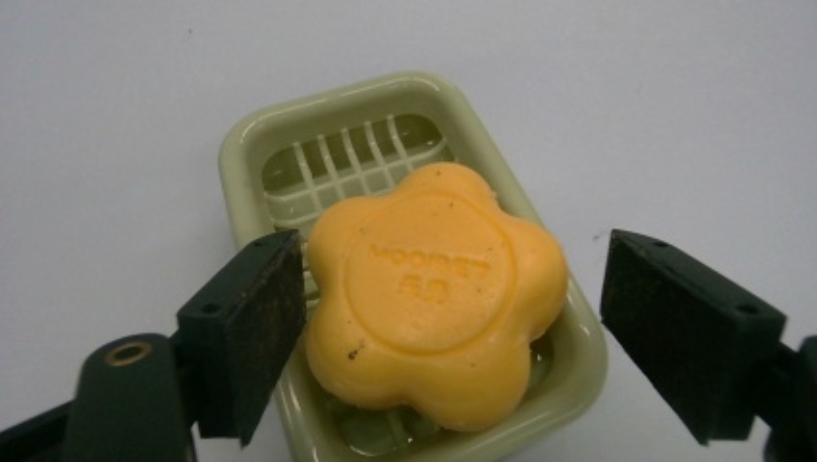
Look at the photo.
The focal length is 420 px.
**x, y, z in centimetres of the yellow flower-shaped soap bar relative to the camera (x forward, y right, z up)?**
(8.1, 0.6, -0.8)

